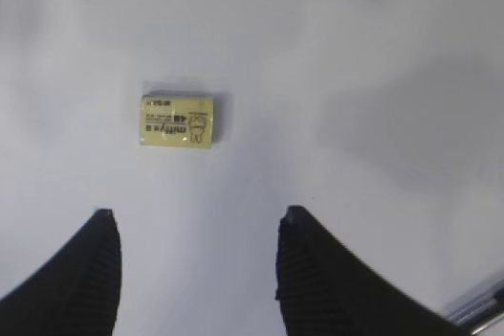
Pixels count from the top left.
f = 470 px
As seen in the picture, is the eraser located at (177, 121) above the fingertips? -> yes
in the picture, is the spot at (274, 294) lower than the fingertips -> yes
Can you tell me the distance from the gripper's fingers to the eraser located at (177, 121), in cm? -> about 8.8cm
